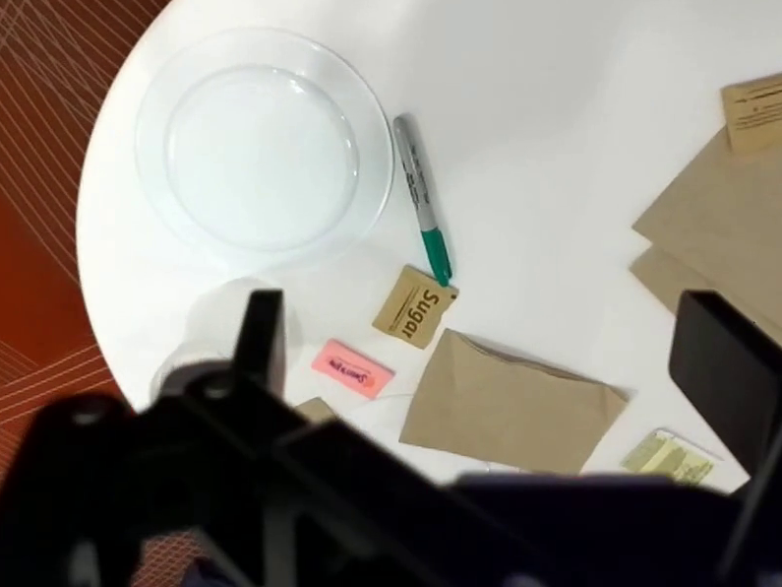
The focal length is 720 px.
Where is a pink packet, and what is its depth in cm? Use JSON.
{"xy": [352, 369], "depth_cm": 60.1}
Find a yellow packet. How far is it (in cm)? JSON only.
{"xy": [669, 458], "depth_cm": 61.4}
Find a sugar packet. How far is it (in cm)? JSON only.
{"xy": [413, 308], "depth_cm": 56.9}
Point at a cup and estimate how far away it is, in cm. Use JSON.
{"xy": [209, 323], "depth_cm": 57.6}
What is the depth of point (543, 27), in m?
0.47
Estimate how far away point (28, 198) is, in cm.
83.7
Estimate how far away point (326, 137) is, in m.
0.51
